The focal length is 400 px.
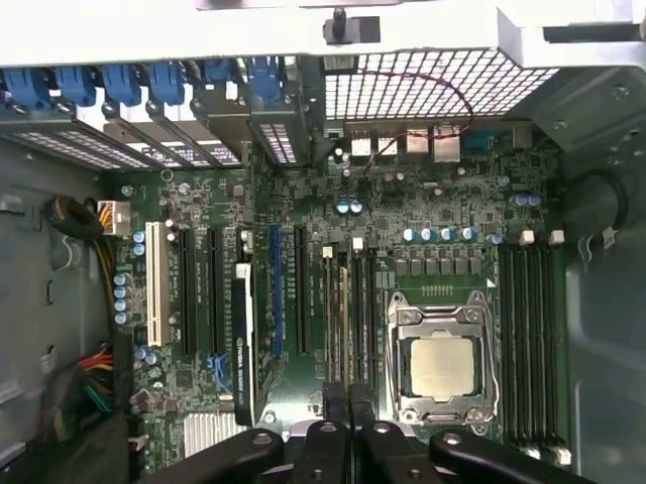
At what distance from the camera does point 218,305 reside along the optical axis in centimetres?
28.3

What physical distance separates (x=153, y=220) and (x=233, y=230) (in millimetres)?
59

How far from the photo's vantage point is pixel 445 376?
10.85 inches

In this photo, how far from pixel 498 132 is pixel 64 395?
12.40 inches

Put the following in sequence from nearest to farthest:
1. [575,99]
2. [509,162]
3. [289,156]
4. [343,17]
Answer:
1. [343,17]
2. [575,99]
3. [289,156]
4. [509,162]

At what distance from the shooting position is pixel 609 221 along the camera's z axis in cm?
23.9

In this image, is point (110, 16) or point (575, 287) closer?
point (110, 16)

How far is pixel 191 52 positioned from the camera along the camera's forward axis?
13.6 centimetres

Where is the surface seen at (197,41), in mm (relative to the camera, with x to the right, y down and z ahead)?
(-43, -71, 137)

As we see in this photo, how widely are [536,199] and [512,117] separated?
62 millimetres

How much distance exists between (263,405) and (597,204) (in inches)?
9.47

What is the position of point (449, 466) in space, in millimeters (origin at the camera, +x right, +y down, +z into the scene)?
(32, 54, 98)

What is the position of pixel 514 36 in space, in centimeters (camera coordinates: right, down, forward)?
(7.1, -7.7, 14.5)

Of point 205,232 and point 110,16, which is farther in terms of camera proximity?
point 205,232

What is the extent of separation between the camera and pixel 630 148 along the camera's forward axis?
0.702 feet

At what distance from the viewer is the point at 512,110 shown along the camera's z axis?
0.240 metres

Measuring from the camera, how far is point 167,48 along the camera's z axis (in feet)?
0.448

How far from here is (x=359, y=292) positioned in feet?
0.931

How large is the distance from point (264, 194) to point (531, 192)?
19.0cm

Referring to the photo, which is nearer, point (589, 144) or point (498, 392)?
point (589, 144)

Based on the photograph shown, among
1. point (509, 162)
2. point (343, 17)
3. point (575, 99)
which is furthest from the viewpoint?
point (509, 162)

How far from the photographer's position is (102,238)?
0.274m

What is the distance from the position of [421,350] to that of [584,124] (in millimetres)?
167
